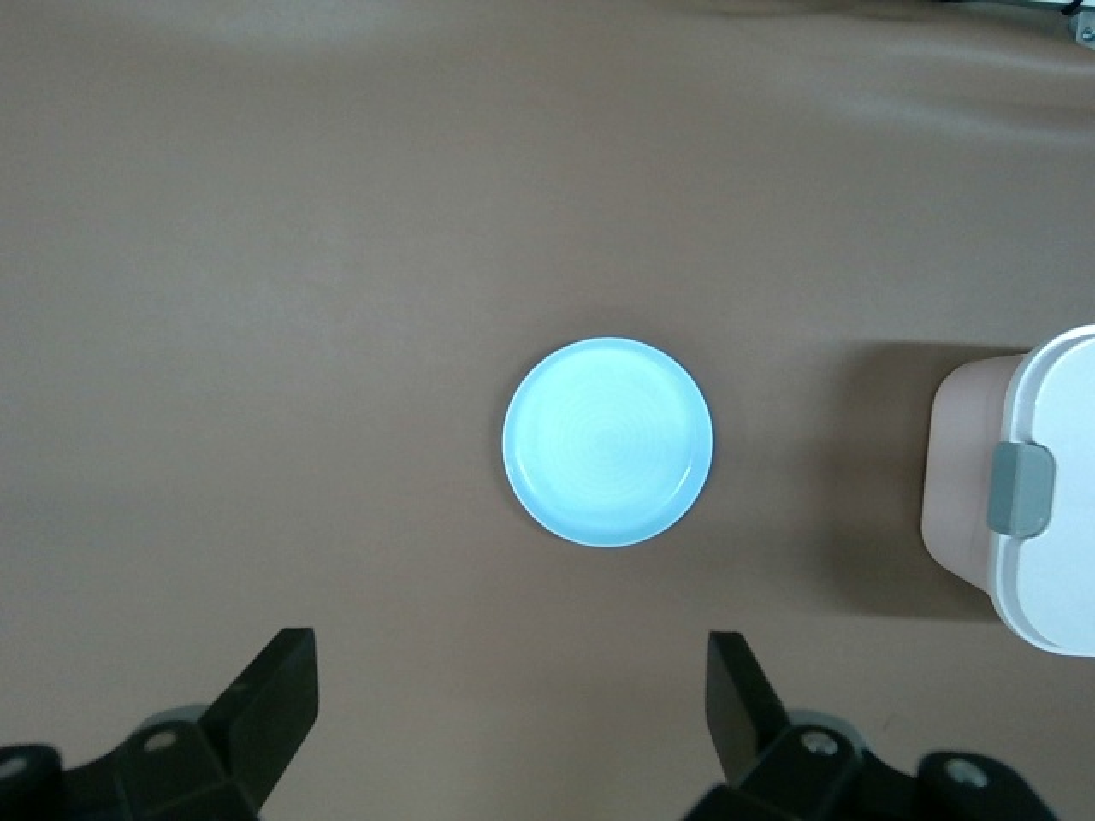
Query: I'm wondering whether the blue plate @ (608, 442) is less wide than 30 centimetres.
(A) Yes
(B) No
Result: A
Query: The white box @ (1053, 513) or the blue plate @ (608, 442): which one is nearer the camera?
(A) the white box
(B) the blue plate
Result: A
Query: In the actual world, the white box @ (1053, 513) is how far from the blue plate @ (608, 442)?
(A) 33 centimetres
(B) 53 centimetres
Result: A
